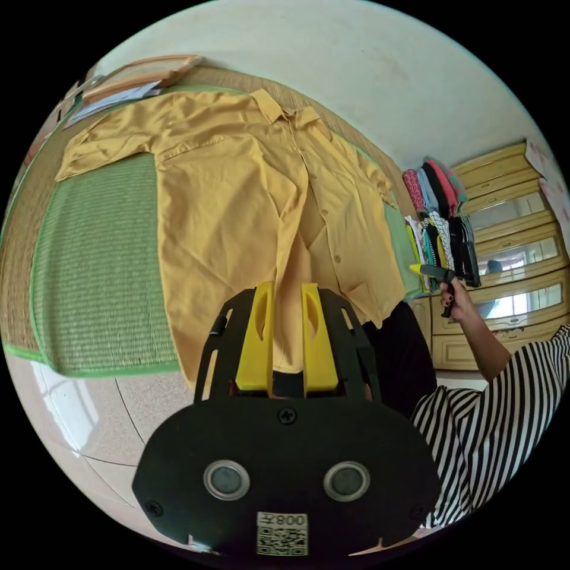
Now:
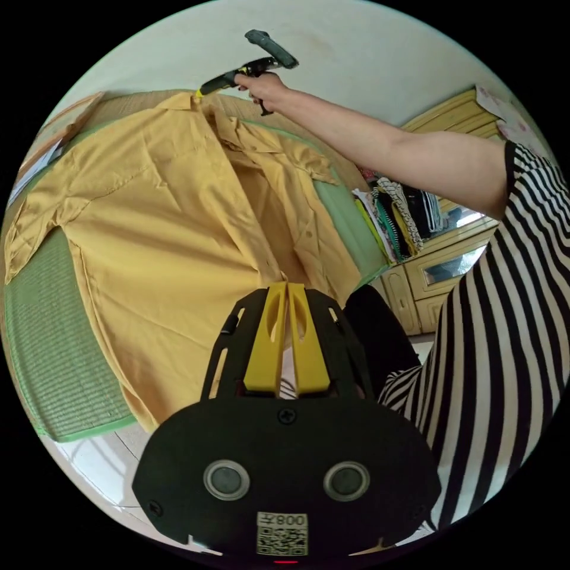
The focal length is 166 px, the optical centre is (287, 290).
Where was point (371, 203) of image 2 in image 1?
[419, 232]
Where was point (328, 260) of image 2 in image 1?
[384, 270]
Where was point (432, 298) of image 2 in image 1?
[448, 336]
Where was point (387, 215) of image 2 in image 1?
[431, 246]
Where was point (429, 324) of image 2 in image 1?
[440, 361]
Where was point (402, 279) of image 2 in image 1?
[426, 311]
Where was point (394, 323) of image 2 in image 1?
[422, 340]
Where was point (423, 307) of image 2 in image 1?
[438, 343]
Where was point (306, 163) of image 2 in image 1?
[377, 183]
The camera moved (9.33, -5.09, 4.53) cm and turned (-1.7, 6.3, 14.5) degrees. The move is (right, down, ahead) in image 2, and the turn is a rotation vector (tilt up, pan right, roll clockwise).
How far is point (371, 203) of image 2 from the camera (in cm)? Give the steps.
Same point in image 1: (419, 232)
Lens distortion: too large to triangulate
Depth ≈ 55.5 cm
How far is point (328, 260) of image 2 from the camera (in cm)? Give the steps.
Same point in image 1: (384, 270)
Lens distortion: too large to triangulate
Depth ≈ 36.1 cm
